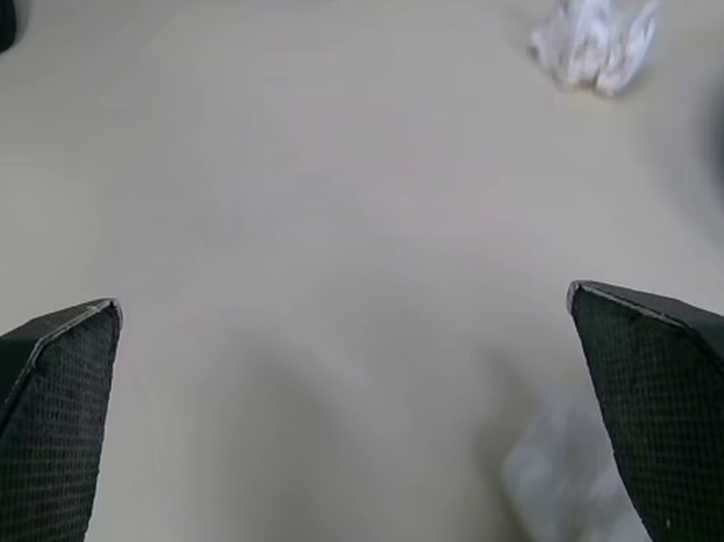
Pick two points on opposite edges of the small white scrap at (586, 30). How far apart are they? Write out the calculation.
True size ≈ 3.9 cm
Endpoints: (554, 15), (645, 60)
Size in pixels = √((645 − 554)² + (60 − 15)²) = 102 px
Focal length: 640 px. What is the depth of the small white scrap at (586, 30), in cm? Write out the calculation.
Distance from the camera = focal length × true size ÷ size in pixels = 640 × 3.9 ÷ 102 = 24.5 cm
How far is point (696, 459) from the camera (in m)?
0.07
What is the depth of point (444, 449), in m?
0.16
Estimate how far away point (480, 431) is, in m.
0.16
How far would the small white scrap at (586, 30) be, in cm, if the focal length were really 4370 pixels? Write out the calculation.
Distance from the camera = focal length × true size ÷ size in pixels = 4370 × 3.9 ÷ 102 = 167.1 cm
